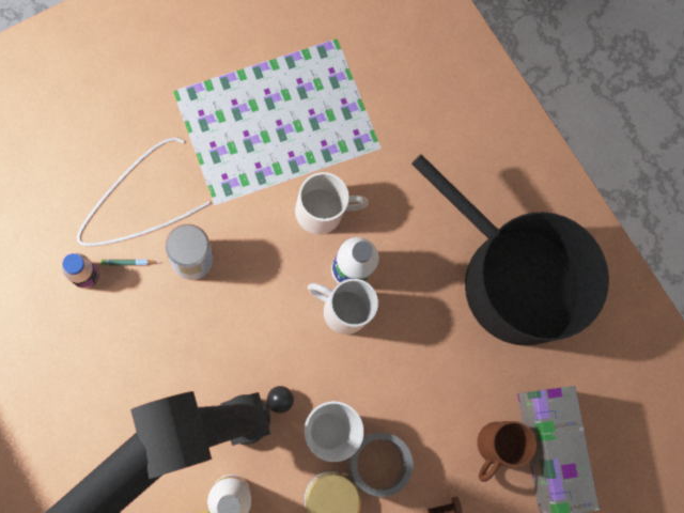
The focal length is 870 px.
Prompt: For this image, determine the depth of the box at (559, 451).
Response: The box at (559, 451) is at a depth of 1.32 m.

Prompt: From the camera, how far is the bottle at (230, 495)?
Response: Measured from the camera, the bottle at (230, 495) is 1.12 m away.

Prompt: Range to the mug at (347, 305)?
Response: Measured from the camera, the mug at (347, 305) is 1.42 m away.

Prompt: Checking: how far is pixel (247, 170) from the bottle at (230, 495)?
Response: Pixel (247, 170) and the bottle at (230, 495) sit about 0.56 m from each other.

Prompt: Pixel (336, 82) is how far from the camera?
Response: The scene depth at pixel (336, 82) is 1.49 m.

